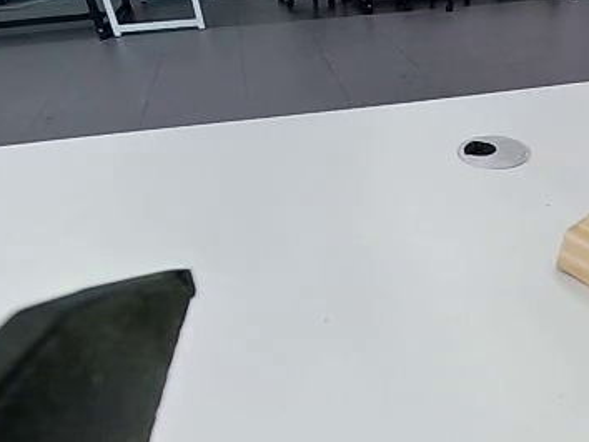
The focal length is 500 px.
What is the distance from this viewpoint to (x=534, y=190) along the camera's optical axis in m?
0.371

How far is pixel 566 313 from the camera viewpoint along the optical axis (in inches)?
10.32

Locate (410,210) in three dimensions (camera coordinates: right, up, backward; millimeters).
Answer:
(86, 8, -368)

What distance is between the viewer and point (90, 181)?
46.0 cm

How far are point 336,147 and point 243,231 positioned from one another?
140 millimetres

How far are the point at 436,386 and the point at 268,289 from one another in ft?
0.400

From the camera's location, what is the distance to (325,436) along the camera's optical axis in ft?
0.724

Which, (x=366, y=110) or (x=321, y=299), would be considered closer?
(x=321, y=299)

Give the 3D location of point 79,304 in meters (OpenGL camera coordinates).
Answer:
(-0.029, -0.012, -0.073)

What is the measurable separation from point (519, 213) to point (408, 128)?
0.527ft

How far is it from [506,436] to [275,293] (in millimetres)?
156

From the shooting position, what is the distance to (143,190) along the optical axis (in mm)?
437

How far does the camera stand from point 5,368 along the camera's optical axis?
62 millimetres

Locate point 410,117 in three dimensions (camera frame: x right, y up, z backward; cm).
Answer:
(11.5, 10.3, -49.5)

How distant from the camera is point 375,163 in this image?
43.1cm

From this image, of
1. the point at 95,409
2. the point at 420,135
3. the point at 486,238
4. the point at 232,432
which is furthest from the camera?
the point at 420,135

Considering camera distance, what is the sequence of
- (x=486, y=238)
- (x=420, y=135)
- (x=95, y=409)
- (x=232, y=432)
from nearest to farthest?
(x=95, y=409), (x=232, y=432), (x=486, y=238), (x=420, y=135)

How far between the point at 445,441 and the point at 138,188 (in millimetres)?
324

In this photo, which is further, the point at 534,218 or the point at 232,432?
the point at 534,218

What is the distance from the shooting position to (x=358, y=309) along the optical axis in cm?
28.7

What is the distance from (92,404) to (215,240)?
298 mm

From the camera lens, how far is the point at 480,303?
27.9 cm
